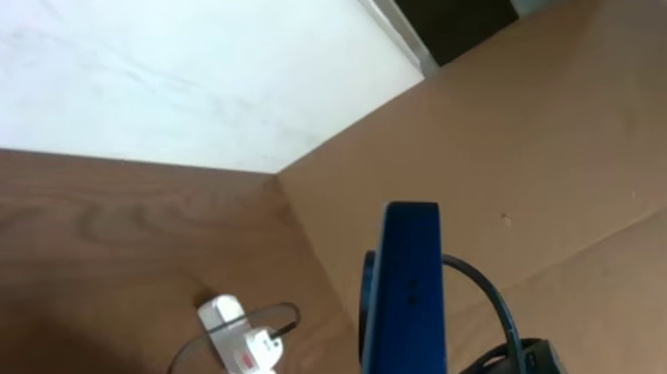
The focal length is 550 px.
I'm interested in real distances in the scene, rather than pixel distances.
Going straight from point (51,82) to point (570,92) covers 76.7 cm.
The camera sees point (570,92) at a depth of 92.1 cm.
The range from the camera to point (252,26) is 59.0 cm.
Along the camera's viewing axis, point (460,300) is 94.3 cm out.
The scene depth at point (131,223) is 69.4 cm.
